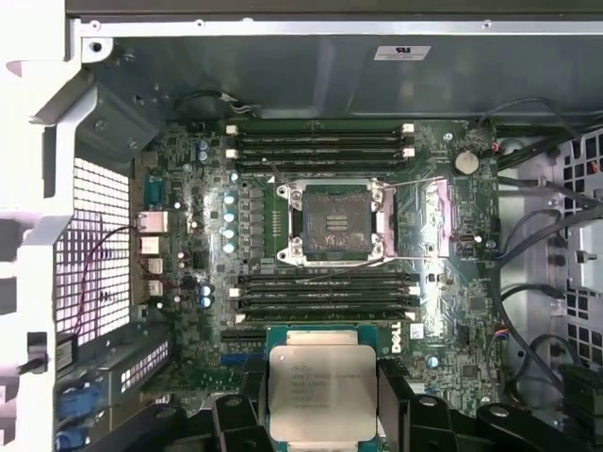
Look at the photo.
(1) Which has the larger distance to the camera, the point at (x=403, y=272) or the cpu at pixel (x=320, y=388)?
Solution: the point at (x=403, y=272)
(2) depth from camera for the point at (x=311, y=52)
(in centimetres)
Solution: 20.4 cm
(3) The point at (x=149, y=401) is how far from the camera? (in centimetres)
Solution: 26.0 cm
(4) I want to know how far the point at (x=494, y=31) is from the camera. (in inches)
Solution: 7.1 in
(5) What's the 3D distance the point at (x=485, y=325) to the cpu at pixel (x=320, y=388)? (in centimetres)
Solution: 23.8 cm
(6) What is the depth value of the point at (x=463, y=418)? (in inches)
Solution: 4.2 in
